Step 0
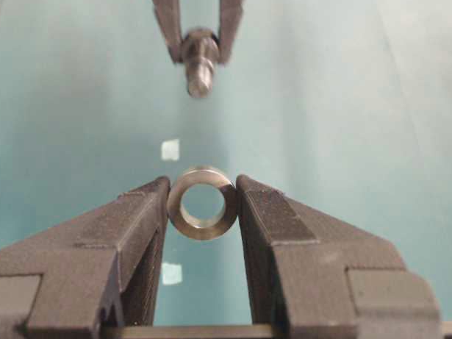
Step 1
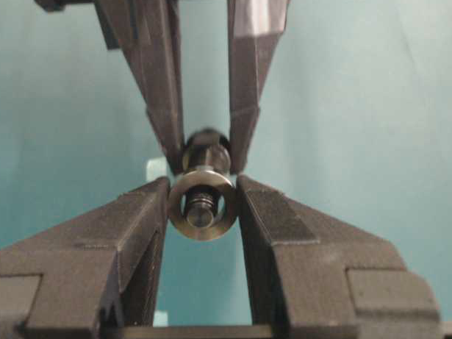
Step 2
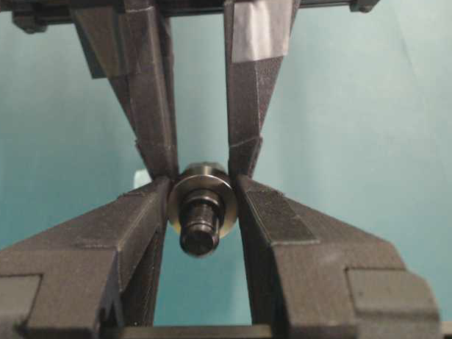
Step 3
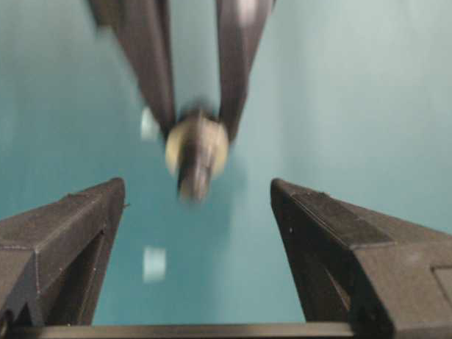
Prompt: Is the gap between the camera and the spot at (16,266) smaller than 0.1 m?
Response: Yes.

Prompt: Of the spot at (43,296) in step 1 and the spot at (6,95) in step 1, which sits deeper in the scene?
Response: The spot at (6,95) in step 1.

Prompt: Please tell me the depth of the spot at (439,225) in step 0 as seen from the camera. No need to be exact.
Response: Roughly 0.30 m.

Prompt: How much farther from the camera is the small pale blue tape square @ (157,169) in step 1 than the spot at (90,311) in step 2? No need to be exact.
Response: 0.19 m.

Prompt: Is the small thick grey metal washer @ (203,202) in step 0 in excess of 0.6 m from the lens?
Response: No.

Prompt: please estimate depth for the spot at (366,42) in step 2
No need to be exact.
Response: Roughly 0.31 m.

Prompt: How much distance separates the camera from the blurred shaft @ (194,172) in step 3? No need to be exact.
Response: Roughly 0.16 m.

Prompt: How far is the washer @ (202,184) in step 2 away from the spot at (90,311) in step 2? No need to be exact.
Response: Roughly 0.09 m.

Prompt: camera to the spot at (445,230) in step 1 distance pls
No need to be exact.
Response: Roughly 0.26 m.

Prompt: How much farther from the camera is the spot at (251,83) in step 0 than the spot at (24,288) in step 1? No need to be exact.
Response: 0.27 m.

